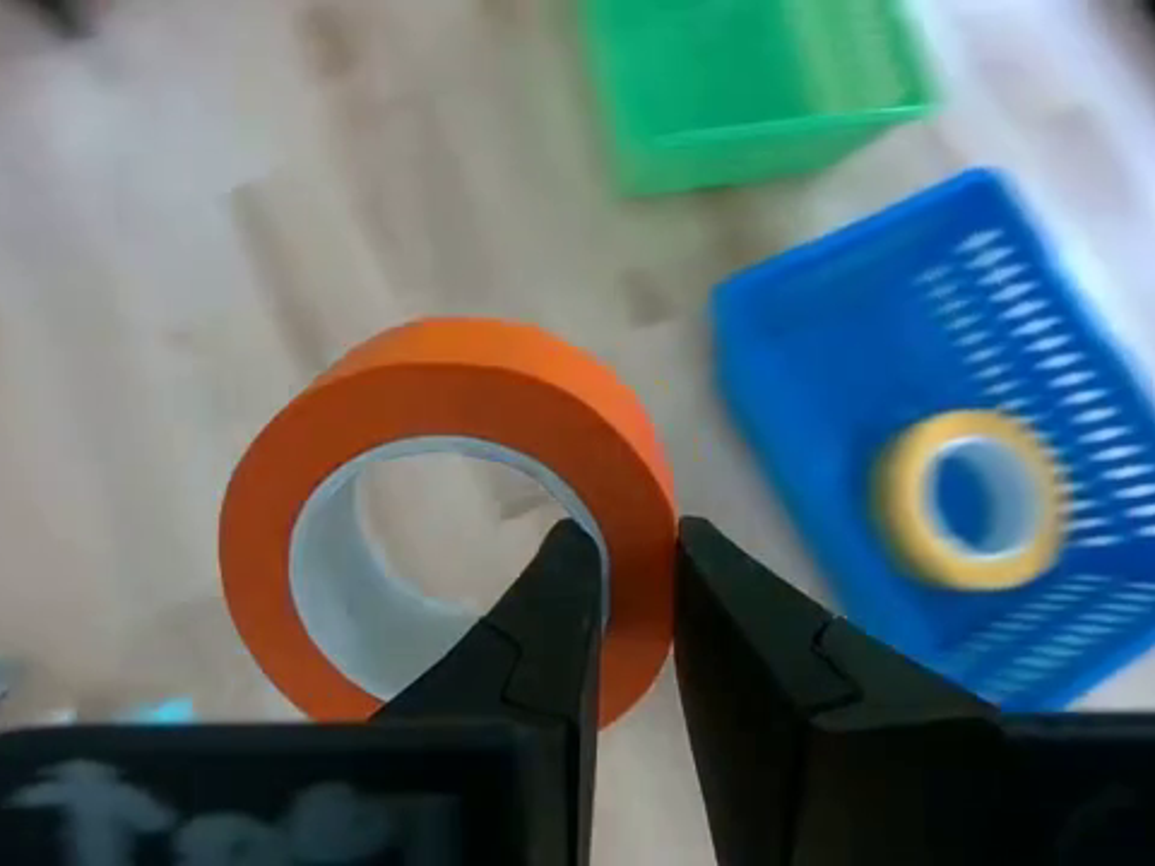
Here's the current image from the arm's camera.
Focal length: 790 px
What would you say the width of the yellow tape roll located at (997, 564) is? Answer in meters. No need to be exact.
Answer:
0.06 m
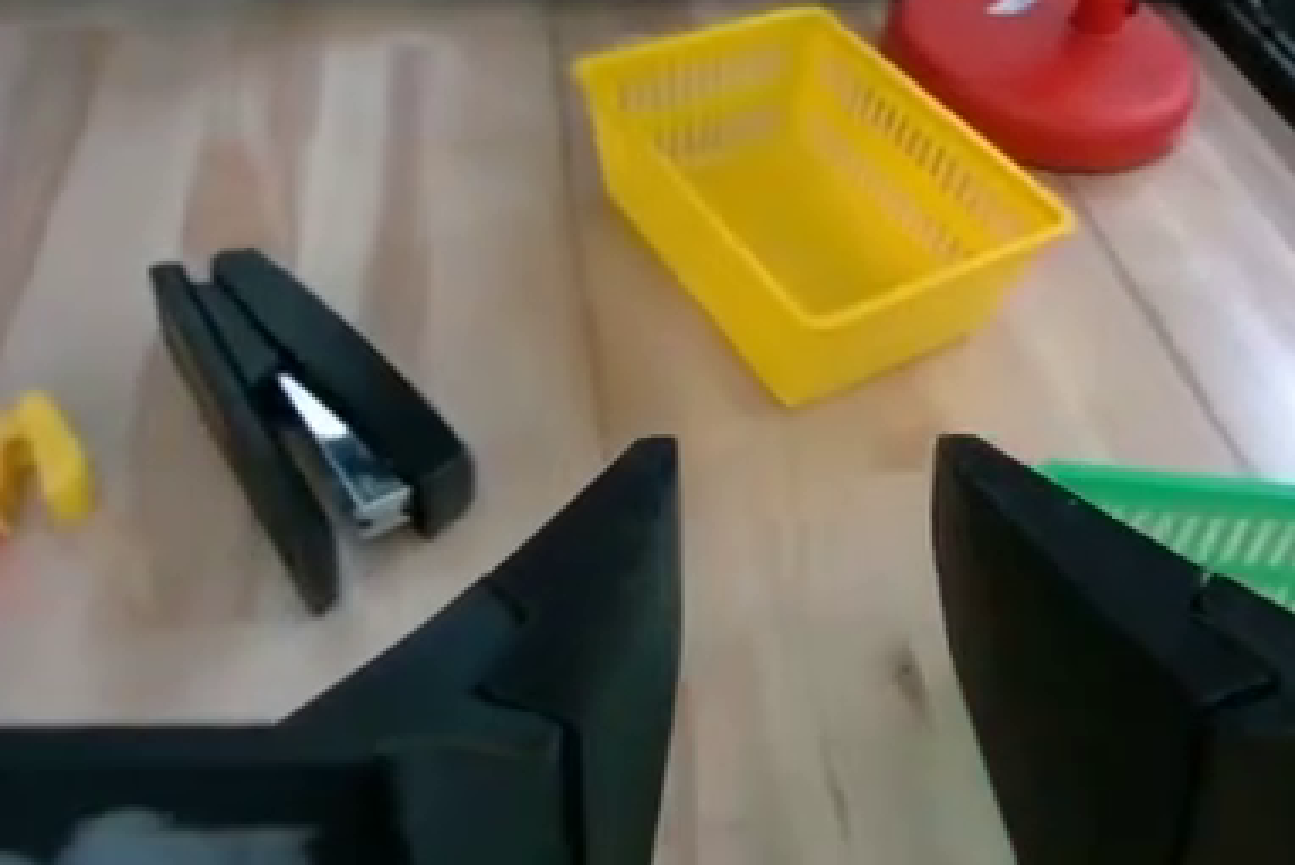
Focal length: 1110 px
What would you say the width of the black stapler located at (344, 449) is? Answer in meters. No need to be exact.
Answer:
0.05 m
